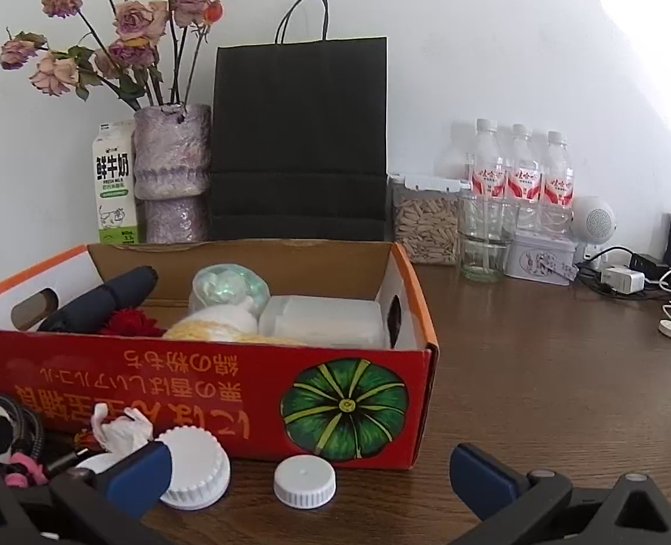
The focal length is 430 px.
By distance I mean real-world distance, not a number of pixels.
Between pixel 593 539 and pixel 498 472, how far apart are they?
46 mm

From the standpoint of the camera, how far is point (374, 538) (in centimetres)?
16.1

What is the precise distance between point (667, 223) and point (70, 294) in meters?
0.947

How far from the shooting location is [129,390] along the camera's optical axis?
0.196 meters

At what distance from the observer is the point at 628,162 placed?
24.87 inches

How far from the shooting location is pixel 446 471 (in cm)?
20.5

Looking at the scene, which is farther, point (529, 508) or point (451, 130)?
point (451, 130)

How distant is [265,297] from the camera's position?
0.329 meters

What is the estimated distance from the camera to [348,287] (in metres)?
0.413

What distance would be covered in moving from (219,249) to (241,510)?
0.919 ft

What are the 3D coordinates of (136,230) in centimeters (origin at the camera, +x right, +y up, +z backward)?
(-33.0, 8.0, -67.0)

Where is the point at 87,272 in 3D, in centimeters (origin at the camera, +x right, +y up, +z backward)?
(-25.9, 0.8, -40.2)

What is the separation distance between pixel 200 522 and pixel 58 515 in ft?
0.389

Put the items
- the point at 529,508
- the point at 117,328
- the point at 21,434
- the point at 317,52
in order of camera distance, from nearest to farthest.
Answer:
the point at 529,508, the point at 21,434, the point at 117,328, the point at 317,52

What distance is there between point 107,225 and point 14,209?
37.1cm

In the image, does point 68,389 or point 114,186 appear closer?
point 68,389

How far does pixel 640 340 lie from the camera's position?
0.384 meters

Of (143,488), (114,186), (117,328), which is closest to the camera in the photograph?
(143,488)

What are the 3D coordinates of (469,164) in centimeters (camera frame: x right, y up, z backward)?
(20.6, 17.2, -63.2)

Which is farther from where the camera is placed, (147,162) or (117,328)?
(147,162)

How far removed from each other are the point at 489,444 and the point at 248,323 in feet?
0.564

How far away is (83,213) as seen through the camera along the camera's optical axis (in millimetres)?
767

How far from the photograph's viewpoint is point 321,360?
18.4 cm
